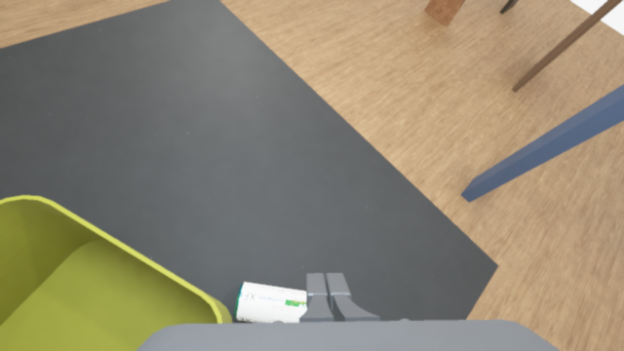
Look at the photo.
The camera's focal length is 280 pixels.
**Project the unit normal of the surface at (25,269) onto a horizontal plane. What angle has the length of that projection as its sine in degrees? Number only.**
90

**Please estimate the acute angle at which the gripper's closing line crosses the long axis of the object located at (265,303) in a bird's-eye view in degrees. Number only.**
8

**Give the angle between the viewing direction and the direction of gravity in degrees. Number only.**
29

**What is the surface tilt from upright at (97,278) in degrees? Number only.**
90

